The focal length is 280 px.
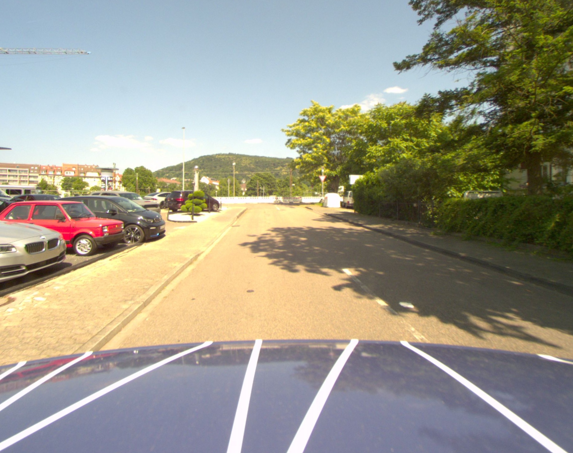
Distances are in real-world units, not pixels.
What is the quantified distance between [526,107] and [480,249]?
5.63 m

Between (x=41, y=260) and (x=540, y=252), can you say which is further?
(x=540, y=252)

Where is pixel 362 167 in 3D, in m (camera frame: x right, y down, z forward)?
(8.03, -6.48, 31.12)

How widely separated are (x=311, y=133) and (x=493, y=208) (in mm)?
28430

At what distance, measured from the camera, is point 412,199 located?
45.8 ft

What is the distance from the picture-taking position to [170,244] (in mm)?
9654

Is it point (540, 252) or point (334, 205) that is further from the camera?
point (334, 205)

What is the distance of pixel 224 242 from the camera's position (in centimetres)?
1037

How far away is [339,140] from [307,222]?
2461cm

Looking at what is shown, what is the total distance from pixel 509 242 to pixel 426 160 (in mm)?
4468

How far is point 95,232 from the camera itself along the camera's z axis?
6.39 m

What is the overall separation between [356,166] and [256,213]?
40.2 ft

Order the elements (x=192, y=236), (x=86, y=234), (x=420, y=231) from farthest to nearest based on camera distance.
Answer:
1. (x=420, y=231)
2. (x=192, y=236)
3. (x=86, y=234)

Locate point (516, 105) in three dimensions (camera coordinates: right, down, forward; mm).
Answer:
(7729, -4131, 10069)

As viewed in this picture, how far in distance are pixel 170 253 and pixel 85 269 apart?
8.75 ft

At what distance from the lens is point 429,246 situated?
31.2 feet

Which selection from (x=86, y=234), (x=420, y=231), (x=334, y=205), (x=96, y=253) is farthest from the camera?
(x=334, y=205)

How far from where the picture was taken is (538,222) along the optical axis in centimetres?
807

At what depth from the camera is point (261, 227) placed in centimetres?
1408

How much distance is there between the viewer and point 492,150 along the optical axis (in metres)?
10.3

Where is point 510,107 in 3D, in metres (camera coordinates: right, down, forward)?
(7.65, -4.13, 10.23)

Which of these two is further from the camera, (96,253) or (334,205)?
(334,205)

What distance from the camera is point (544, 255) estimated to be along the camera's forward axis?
7840 millimetres
